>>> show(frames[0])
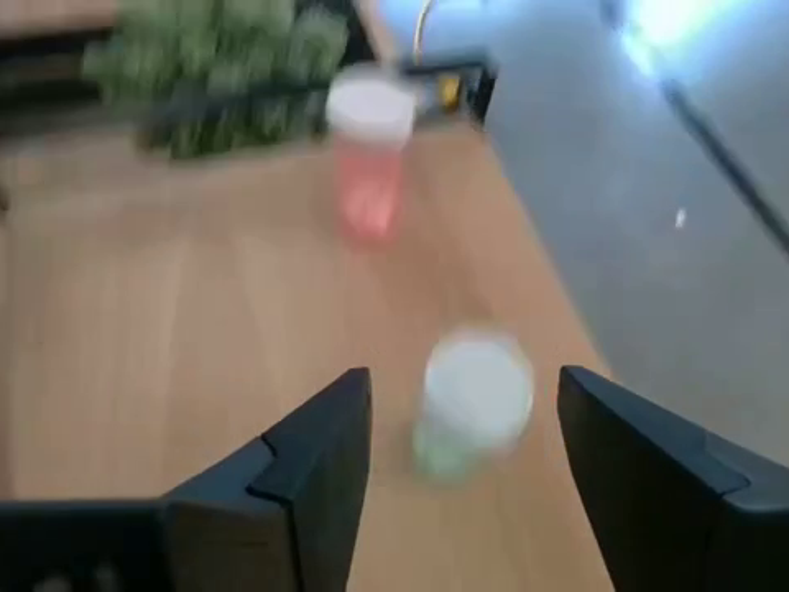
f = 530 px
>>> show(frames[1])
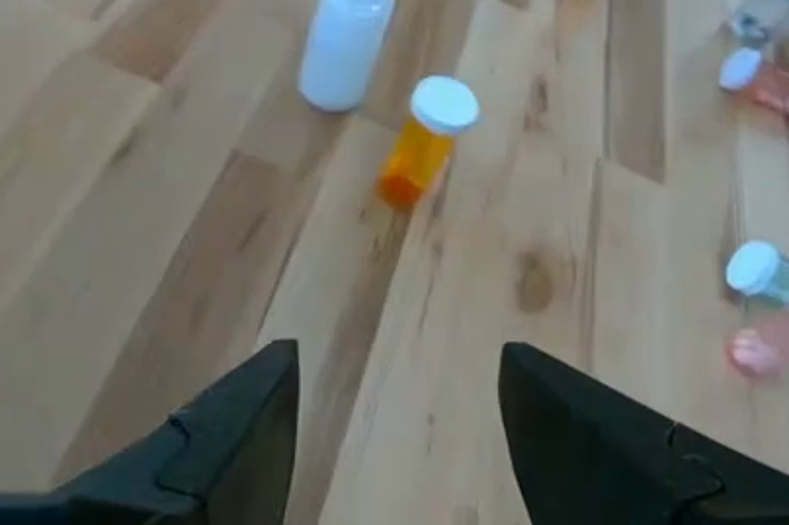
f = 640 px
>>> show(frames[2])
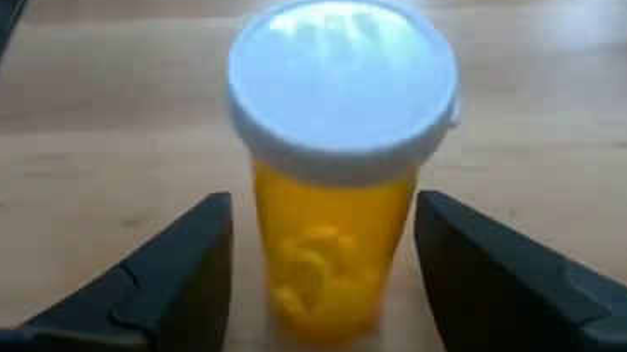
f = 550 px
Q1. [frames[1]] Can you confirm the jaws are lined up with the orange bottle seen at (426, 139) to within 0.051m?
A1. Yes.

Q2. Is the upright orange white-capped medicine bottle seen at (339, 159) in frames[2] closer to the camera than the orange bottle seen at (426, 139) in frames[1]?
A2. Yes.

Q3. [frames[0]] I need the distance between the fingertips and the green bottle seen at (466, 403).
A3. 0.013m.

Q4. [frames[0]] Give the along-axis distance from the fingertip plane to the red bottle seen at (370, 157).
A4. 0.087m.

